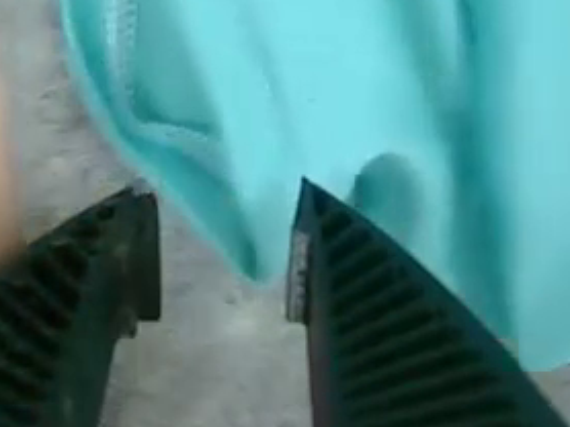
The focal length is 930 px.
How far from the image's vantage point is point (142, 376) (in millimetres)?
220

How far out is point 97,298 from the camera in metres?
0.111

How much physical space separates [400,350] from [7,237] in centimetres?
12.1

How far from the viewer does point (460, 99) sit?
0.538 feet

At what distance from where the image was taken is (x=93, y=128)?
0.183 metres

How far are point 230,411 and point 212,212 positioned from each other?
0.210 ft

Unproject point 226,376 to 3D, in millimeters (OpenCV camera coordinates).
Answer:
(-14, 37, 220)

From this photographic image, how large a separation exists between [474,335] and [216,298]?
109 millimetres

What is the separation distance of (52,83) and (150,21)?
0.086 feet

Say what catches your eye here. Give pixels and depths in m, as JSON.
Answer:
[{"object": "rumpled sleeve", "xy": [185, 89], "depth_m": 0.172}]

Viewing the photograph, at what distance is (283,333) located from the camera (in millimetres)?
213

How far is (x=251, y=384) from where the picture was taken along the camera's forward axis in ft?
0.727

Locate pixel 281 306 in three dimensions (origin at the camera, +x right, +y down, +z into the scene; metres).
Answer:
(-0.001, 0.020, 0.208)

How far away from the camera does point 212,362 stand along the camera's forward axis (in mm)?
218

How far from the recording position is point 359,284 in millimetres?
112
